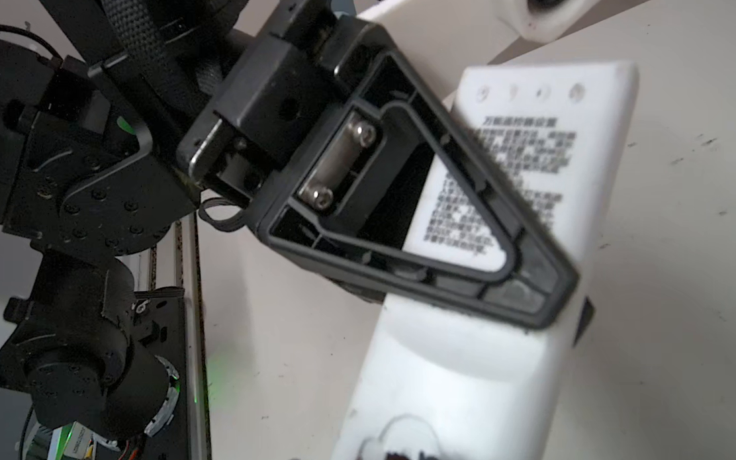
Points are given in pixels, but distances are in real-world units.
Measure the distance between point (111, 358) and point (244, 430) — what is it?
0.113 meters

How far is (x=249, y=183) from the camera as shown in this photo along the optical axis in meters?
0.140

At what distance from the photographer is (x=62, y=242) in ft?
0.666

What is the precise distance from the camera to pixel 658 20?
0.547m

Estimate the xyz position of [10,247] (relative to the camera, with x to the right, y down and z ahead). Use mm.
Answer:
(-197, 9, 243)

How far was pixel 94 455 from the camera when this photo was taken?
1.124 feet

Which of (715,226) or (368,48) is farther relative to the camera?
(715,226)

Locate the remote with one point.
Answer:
[472,384]

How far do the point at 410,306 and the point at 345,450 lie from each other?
38 mm

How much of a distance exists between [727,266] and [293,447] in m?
0.340

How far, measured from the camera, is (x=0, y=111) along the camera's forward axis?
16.6cm

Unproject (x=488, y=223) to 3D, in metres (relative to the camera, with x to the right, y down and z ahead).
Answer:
(0.029, -0.002, 0.108)

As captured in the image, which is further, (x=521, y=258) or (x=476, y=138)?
(x=476, y=138)

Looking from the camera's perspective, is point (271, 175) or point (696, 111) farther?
point (696, 111)

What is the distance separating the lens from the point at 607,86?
11.2 cm

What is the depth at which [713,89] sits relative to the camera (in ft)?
1.478

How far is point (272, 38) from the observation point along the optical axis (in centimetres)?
12.6

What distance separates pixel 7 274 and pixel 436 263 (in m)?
0.244
